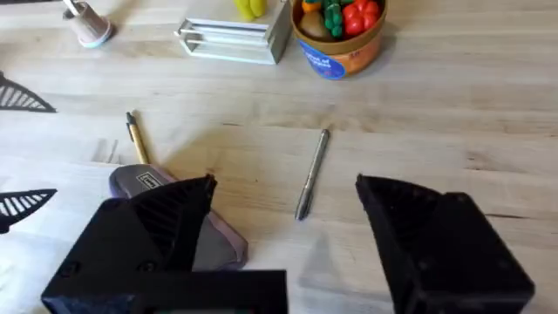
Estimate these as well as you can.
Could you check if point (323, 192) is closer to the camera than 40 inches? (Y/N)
Y
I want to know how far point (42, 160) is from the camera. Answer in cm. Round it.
Close to 60 centimeters.
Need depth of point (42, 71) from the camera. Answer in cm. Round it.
About 71 centimeters.
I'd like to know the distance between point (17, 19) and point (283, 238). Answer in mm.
Looks like 895 millimeters.
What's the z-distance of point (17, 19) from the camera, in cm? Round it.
It's roughly 81 centimeters from the lens.
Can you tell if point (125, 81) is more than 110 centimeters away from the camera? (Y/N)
N
